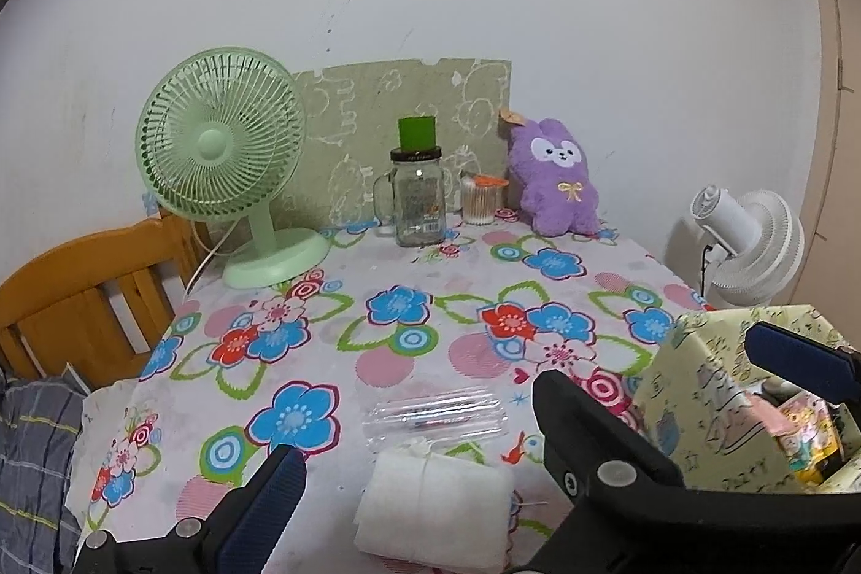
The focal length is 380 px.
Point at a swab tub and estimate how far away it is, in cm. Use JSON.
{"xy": [482, 197], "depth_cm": 56.9}
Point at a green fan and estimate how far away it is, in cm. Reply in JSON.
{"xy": [224, 147], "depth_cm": 30.8}
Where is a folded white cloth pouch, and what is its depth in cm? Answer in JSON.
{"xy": [433, 509], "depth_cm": 20.3}
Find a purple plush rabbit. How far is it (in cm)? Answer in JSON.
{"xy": [552, 177], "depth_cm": 53.1}
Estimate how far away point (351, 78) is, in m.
0.475
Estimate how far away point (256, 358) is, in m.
0.345
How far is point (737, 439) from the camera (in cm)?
15.7
